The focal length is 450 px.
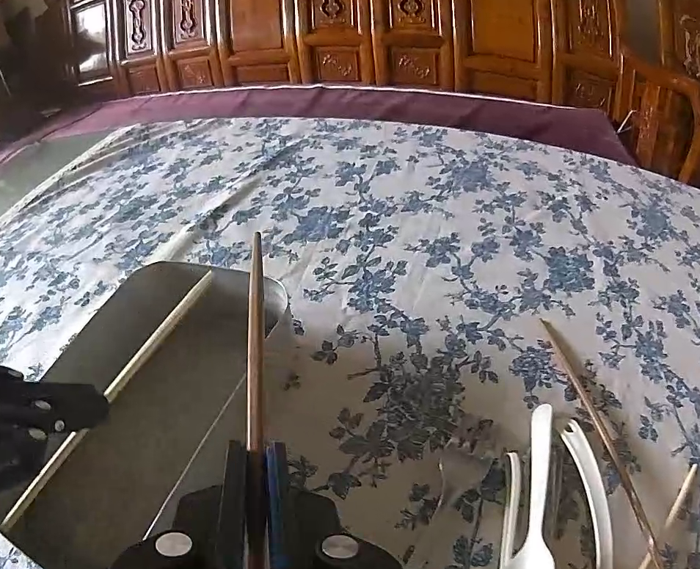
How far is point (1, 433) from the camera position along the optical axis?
0.386 feet

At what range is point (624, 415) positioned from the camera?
251 mm

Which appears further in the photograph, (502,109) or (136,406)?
(502,109)

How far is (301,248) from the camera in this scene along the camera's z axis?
390 mm

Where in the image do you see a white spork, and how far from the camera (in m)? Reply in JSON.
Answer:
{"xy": [596, 512], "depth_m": 0.186}

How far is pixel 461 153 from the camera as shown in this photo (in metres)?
0.53

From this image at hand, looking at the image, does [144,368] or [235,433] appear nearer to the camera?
[235,433]

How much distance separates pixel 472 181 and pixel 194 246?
301 mm

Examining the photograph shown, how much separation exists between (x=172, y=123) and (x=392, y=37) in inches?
28.27

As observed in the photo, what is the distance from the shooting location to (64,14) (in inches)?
51.59

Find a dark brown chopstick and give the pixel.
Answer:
[255, 335]

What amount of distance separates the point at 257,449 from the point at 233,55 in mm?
1410

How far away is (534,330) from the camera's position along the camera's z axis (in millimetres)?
310

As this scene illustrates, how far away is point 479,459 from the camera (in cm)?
23.5

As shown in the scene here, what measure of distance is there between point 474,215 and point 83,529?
409mm

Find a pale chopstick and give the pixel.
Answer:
(667, 525)

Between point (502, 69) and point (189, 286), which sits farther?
point (502, 69)

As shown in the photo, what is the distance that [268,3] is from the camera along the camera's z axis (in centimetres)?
114.9

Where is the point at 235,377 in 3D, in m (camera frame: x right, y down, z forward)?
(-0.072, 0.059, 0.278)

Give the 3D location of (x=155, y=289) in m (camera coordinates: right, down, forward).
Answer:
(-0.136, 0.002, 0.297)
